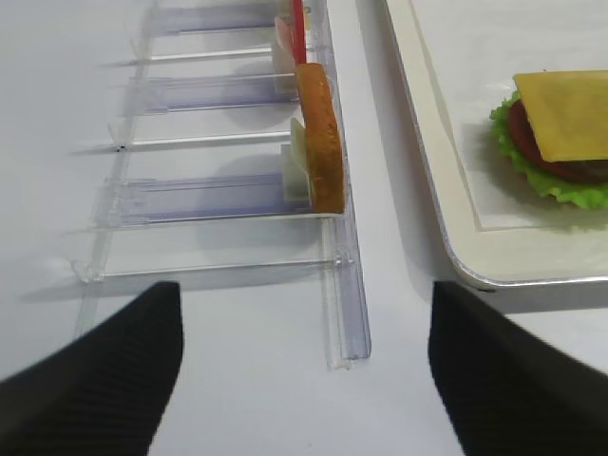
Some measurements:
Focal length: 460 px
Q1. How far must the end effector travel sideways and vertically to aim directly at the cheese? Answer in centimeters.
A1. 17.8 cm right, 2.0 cm up.

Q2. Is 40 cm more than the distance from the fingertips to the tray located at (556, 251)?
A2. Yes.

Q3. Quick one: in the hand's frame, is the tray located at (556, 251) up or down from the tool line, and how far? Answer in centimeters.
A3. 6.9 cm down.

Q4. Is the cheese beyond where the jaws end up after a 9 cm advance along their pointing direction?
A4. Yes.

